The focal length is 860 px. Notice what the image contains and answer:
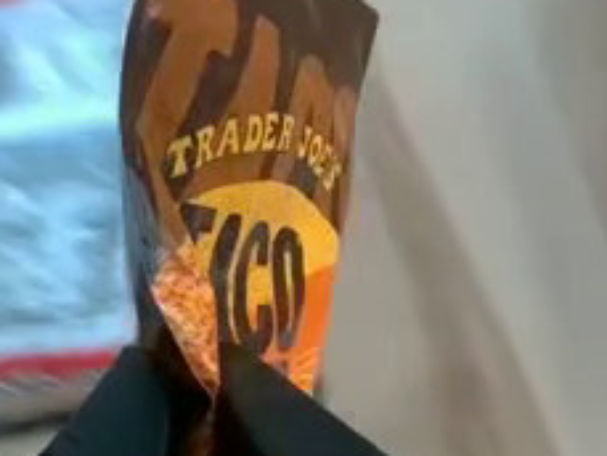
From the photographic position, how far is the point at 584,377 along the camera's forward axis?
252mm

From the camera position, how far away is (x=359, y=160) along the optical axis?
25.0cm

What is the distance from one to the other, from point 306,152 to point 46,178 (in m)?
0.098

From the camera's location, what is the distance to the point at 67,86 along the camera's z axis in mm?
205

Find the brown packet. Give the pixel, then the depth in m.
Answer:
[197,327], 0.094 m

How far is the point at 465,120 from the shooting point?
25.6 cm

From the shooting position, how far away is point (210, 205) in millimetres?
105

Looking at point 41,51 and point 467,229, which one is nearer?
point 41,51

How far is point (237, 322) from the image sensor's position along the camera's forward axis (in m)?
0.110

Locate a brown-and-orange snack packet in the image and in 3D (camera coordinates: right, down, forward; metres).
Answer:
[242,147], at (-0.008, -0.010, 0.112)

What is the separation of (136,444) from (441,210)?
0.604 ft

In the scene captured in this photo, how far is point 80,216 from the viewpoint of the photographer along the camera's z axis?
0.671 ft

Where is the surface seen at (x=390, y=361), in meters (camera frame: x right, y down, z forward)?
(0.022, 0.036, 0.244)

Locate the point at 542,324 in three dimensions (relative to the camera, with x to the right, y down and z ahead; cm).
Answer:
(6.2, 2.6, 25.2)

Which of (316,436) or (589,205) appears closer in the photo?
(316,436)

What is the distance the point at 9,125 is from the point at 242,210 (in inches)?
4.49

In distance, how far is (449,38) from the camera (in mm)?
258

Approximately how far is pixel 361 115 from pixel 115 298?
91 millimetres

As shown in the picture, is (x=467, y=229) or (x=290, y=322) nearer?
(x=290, y=322)
